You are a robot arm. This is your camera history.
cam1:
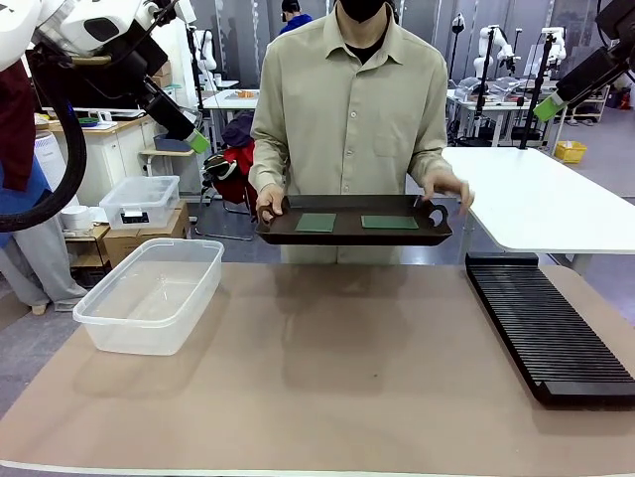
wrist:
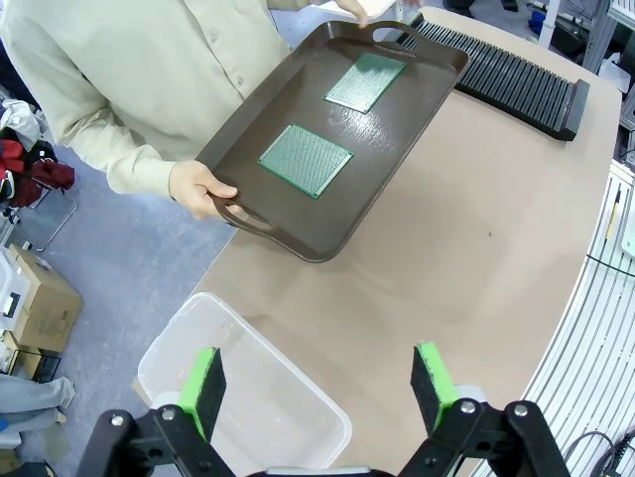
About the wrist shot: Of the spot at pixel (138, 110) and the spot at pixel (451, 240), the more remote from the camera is the spot at pixel (451, 240).
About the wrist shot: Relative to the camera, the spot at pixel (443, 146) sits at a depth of 65.1 cm.
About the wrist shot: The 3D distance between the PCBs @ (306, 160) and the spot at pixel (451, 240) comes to 28.7 cm.
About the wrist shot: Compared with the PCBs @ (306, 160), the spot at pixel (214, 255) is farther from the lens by 115.1 cm.
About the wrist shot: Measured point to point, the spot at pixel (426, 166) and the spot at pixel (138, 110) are 51.7 cm apart.
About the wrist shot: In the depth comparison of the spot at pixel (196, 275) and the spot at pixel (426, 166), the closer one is the spot at pixel (426, 166).
